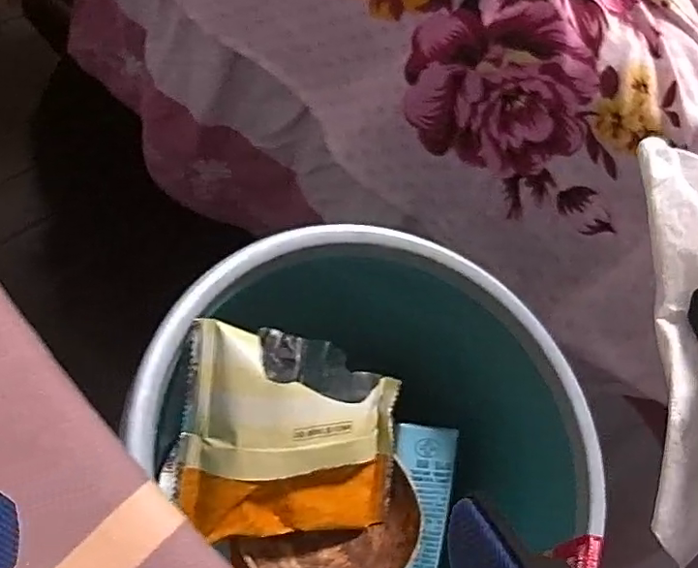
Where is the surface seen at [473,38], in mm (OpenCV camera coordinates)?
(77, -141, 321)

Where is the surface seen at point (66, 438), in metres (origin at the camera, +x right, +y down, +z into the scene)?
(-0.078, 0.043, 0.148)

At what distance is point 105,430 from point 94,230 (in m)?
0.712

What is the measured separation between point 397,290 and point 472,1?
174 mm

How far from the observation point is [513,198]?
14.01 inches

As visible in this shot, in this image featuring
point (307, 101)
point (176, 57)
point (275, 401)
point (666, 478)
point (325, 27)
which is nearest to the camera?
point (666, 478)

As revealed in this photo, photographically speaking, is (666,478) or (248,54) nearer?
(666,478)

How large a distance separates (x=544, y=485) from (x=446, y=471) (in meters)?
0.060

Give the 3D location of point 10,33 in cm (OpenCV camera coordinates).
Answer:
(-63.3, -51.5, 95.8)

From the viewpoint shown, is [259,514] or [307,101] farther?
[307,101]

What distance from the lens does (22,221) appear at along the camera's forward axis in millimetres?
762

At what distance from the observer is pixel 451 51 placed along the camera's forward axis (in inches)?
13.03

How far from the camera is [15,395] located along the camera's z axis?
0.148 metres

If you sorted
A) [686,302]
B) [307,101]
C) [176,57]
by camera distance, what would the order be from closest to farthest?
[686,302], [307,101], [176,57]

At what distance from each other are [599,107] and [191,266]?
0.626 m

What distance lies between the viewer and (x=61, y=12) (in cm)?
70.6

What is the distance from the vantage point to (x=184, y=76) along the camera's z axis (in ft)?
1.593

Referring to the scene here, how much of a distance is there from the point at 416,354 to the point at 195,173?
323 mm

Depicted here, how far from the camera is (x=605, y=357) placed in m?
0.331

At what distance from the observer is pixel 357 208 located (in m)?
0.439

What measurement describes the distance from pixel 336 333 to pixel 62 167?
686 millimetres

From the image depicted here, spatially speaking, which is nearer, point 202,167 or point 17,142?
point 202,167

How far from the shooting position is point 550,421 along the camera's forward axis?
307 millimetres
